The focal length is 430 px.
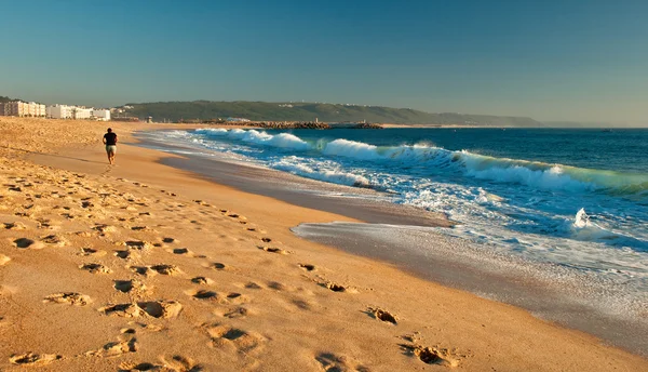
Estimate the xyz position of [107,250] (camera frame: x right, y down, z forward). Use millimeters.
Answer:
(-2328, 691, 4625)

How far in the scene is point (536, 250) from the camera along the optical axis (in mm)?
7250

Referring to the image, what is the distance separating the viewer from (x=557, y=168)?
59.2ft

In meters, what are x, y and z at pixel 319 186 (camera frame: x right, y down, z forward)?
(-0.17, 0.02, 14.64)

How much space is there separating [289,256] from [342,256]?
901 millimetres

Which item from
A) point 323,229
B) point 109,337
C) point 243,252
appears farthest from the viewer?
point 323,229

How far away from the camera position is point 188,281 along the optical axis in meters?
4.10

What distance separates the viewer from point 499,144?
62.0 m

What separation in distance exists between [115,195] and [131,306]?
5.51m

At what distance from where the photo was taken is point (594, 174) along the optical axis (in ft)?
55.2

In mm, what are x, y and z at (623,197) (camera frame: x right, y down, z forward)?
(9596, 363, 13773)

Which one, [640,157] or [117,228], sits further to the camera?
[640,157]

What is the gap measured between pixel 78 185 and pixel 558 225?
1006 cm

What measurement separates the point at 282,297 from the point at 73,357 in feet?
5.96

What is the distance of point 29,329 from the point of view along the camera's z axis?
2842 millimetres

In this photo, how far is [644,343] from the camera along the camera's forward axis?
13.3 feet

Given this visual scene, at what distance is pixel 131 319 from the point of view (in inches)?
125

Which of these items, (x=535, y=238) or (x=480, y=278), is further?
(x=535, y=238)

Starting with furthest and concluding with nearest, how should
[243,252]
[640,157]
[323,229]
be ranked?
[640,157]
[323,229]
[243,252]

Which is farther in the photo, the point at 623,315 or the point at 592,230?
the point at 592,230

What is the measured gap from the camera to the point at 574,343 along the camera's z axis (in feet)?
12.9

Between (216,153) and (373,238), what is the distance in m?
22.9

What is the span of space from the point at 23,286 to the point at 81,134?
117ft
